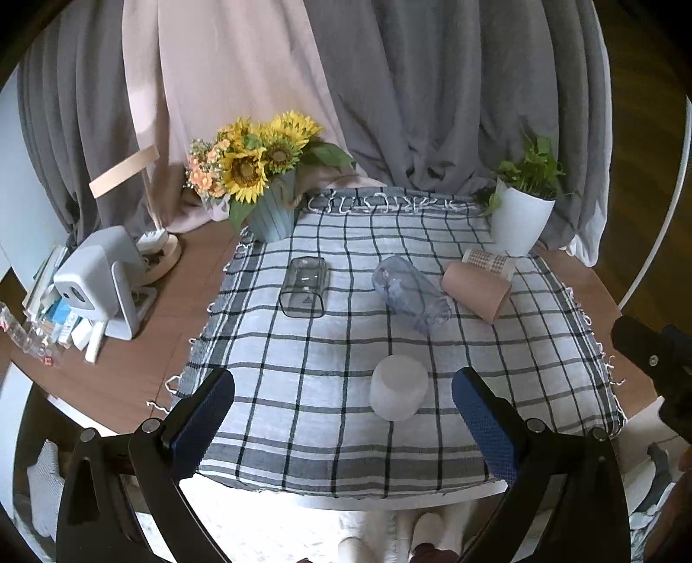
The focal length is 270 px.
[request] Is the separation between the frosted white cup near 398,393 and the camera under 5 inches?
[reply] No.
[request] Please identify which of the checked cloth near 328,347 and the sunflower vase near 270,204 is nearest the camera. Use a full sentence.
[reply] Of the checked cloth near 328,347 and the sunflower vase near 270,204, the one in front from the camera's view is the checked cloth.
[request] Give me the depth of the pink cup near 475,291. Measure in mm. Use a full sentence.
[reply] From the lens, the pink cup near 475,291 is about 366 millimetres away.
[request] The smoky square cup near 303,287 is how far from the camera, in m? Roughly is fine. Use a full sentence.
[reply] In camera coordinates, the smoky square cup near 303,287 has a depth of 0.38 metres.
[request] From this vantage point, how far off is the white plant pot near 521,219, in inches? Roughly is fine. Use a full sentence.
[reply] Along the camera's viewing axis, the white plant pot near 521,219 is 17 inches out.
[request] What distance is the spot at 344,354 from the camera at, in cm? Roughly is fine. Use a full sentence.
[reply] The spot at 344,354 has a depth from the camera of 36 centimetres.
